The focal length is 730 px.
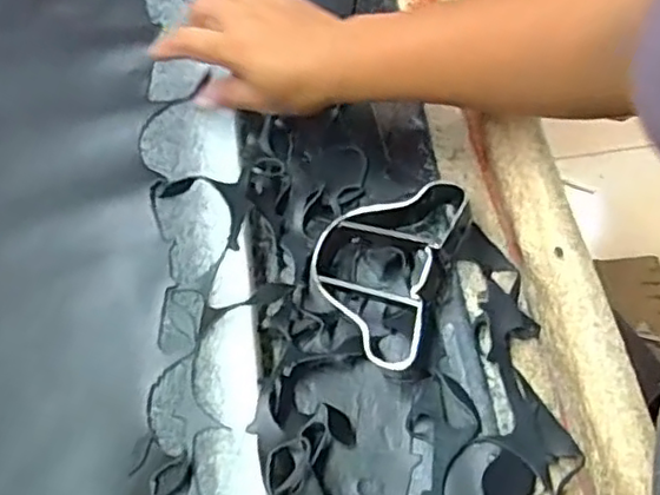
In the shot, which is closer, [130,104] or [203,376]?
[203,376]

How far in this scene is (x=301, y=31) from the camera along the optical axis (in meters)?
0.509

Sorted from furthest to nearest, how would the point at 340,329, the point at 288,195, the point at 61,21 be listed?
the point at 61,21
the point at 288,195
the point at 340,329

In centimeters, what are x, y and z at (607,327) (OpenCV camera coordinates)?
(17.4, 5.0, 44.4)

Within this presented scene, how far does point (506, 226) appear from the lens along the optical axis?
0.523m

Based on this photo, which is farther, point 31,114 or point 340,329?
point 31,114

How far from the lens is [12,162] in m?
0.562

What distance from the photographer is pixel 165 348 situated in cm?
48.2

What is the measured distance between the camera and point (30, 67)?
0.611m

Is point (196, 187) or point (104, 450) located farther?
point (196, 187)

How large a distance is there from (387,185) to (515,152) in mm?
100

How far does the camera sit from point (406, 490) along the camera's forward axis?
45.4 centimetres

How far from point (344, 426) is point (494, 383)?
0.335ft

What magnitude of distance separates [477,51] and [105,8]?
347 mm

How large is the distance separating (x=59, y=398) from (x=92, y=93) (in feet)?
0.804

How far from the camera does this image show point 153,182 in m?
0.543

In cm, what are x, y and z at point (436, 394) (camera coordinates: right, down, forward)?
(6.9, 9.5, 46.5)

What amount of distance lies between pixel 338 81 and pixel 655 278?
3.916 ft

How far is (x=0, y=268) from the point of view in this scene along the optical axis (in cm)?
52.1

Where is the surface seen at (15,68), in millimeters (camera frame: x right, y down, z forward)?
(-249, -142, 612)

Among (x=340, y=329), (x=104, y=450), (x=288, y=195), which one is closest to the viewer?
(x=104, y=450)

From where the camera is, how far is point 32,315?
1.661 feet

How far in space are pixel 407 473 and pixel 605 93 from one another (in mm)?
268
